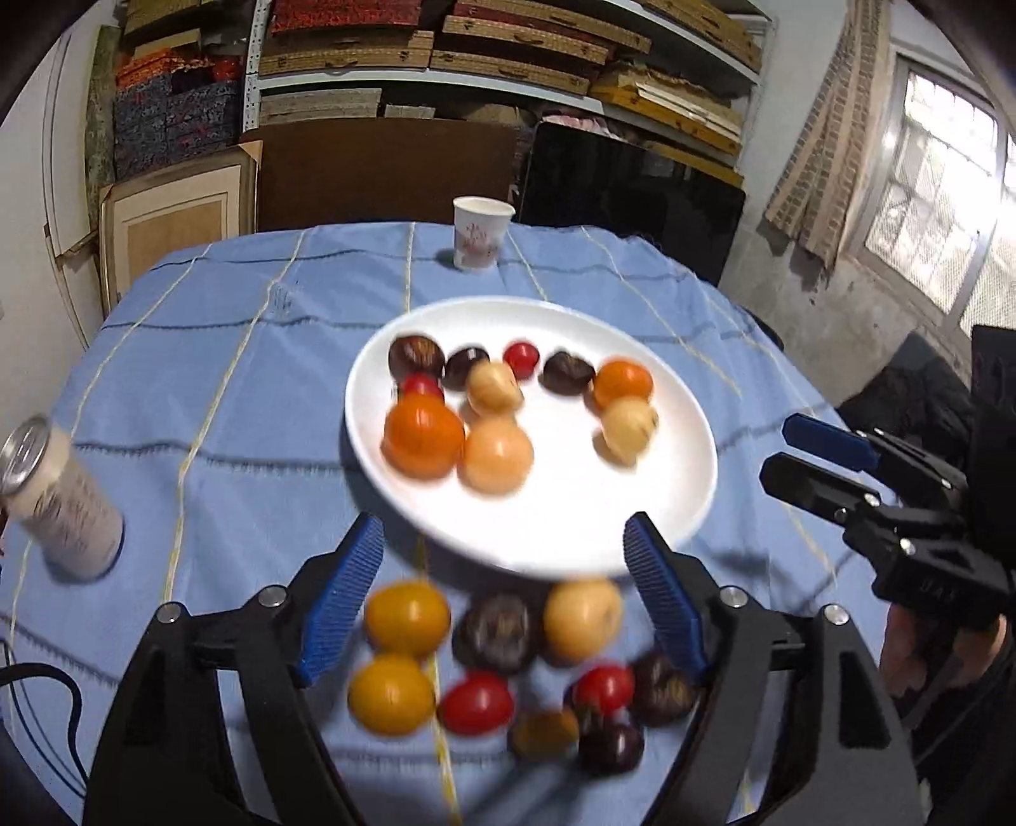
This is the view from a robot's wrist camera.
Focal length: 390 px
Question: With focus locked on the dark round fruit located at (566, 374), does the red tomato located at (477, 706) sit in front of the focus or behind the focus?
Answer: in front of the focus

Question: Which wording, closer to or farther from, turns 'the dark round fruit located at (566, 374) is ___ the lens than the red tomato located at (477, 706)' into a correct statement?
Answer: farther from

